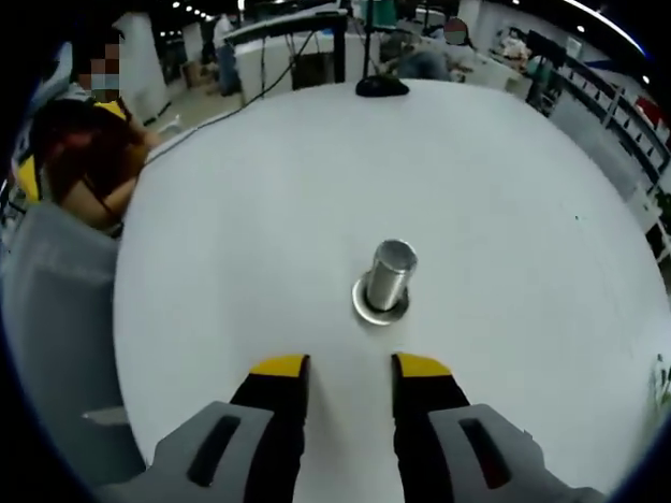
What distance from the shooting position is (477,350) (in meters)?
0.123

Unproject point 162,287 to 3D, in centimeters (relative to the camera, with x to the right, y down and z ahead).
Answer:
(-15.4, 3.1, 15.8)

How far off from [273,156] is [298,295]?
0.565ft

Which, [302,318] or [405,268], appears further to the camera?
[302,318]

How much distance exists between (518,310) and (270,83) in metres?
2.110

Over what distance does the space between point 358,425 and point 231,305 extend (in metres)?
0.117

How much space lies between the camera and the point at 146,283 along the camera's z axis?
16.0 centimetres

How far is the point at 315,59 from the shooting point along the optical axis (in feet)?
4.929

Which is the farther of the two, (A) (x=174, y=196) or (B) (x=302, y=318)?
(A) (x=174, y=196)

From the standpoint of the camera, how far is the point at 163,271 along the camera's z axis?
16.7cm

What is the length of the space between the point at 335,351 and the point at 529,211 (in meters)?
0.255

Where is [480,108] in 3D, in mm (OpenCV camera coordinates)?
(319, -323, 356)

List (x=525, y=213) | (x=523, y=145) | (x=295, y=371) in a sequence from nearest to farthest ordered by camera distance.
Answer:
(x=295, y=371) < (x=525, y=213) < (x=523, y=145)

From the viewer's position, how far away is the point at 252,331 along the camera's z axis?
0.457 ft

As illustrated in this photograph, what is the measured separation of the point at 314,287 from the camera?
0.155 meters

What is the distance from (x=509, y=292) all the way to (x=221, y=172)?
1.033 feet

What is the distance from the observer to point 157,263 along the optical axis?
0.171m

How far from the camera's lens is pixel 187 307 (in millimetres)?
149

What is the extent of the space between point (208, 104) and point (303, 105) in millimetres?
3434

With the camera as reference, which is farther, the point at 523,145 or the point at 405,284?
the point at 523,145

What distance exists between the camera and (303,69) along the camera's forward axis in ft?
5.106

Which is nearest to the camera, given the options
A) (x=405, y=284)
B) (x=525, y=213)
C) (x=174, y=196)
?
(x=405, y=284)

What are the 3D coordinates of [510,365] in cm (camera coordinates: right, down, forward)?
(12.5, 8.2, 11.2)
